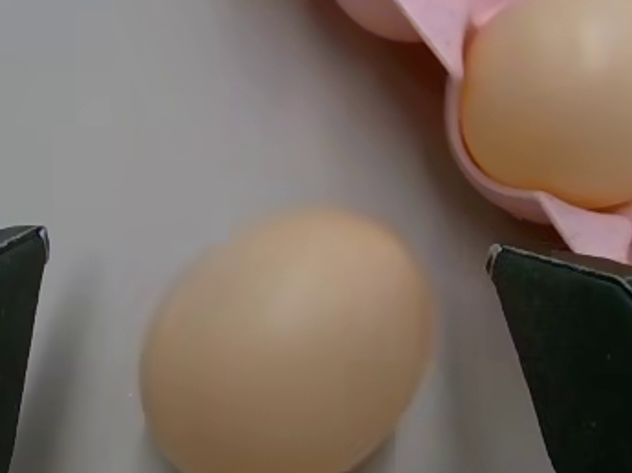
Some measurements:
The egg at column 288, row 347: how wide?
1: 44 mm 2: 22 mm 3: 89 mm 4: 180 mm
1
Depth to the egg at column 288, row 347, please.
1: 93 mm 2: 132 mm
1
